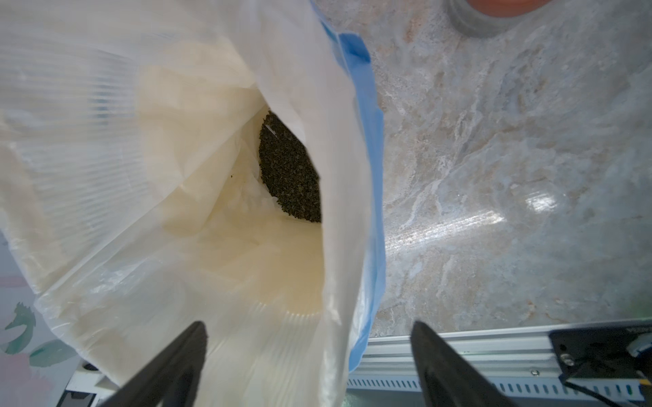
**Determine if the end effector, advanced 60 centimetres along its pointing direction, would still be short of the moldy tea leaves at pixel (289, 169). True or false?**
false

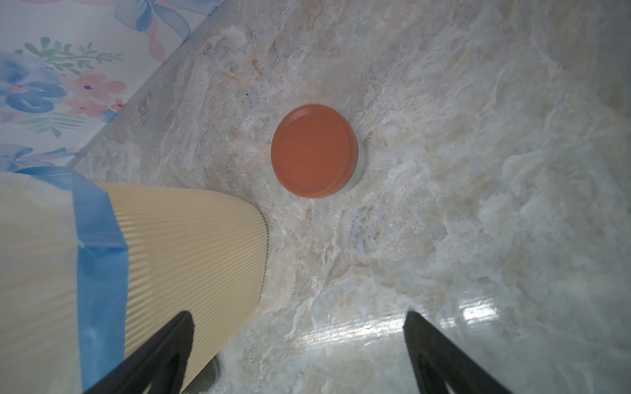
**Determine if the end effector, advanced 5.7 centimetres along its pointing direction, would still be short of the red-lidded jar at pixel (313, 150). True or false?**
true

